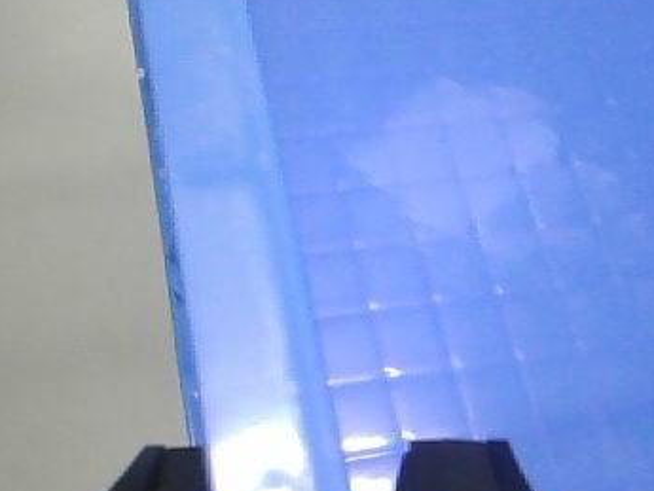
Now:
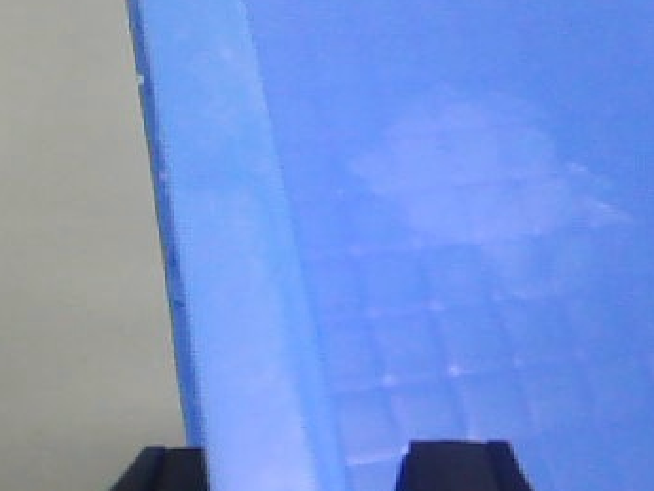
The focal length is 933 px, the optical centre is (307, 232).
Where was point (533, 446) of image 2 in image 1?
[533, 441]
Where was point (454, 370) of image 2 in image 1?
[453, 364]
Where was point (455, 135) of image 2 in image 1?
[458, 133]
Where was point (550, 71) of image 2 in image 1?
[553, 68]
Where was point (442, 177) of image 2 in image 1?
[444, 175]
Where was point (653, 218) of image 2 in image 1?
out of view
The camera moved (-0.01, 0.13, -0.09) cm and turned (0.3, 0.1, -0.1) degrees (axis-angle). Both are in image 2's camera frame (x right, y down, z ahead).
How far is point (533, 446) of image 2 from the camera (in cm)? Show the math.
Match in image 1: (533, 441)
Lens distortion: small
Without the rotation = (533, 441) rotated by (-0.3, -0.1, 0.1) degrees = (531, 446)
Disparity in x = 531 - 533 = -2 px, too small to triangulate
Estimated depth ≈ 26.3 cm
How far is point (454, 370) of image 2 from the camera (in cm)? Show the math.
Match in image 1: (453, 364)
Lens distortion: small
Without the rotation = (453, 364) rotated by (-0.3, -0.1, 0.1) degrees = (451, 369)
Disparity in x = 451 - 454 = -3 px, too small to triangulate
Estimated depth ≈ 27.7 cm
